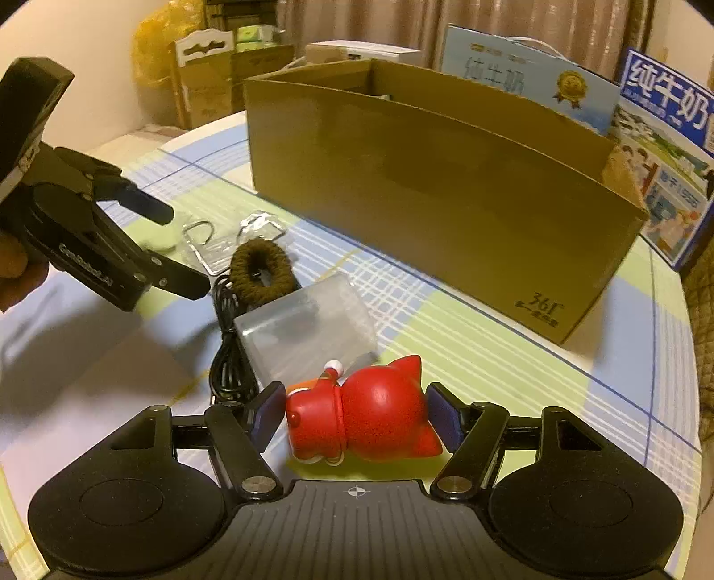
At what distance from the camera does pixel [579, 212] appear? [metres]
0.161 m

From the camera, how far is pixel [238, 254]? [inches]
8.3 in

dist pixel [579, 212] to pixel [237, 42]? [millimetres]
1614 mm

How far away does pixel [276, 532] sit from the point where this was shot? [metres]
0.044 m

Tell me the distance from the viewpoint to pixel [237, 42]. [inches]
42.5 in

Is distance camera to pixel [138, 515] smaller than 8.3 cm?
Yep

